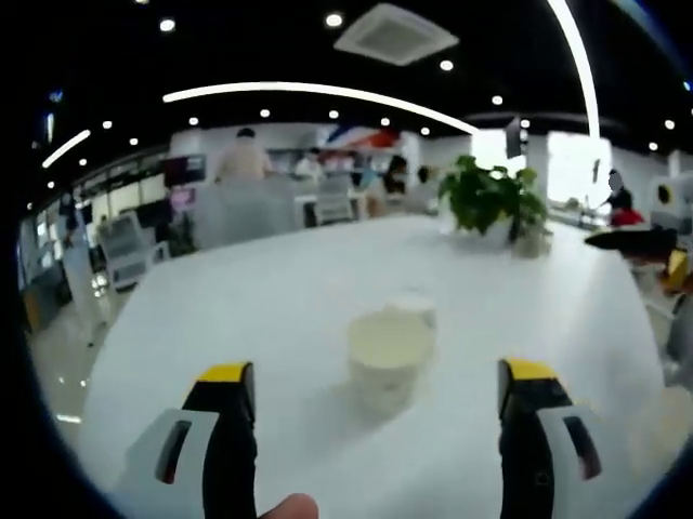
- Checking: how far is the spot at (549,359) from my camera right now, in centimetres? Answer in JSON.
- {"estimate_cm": 22.0}
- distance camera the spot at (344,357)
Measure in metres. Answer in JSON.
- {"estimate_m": 0.266}
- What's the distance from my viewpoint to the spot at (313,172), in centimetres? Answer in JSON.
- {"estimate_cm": 474.9}
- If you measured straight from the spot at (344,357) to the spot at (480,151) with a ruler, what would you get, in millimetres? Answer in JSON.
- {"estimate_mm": 6252}
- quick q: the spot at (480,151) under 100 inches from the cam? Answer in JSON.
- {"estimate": false}
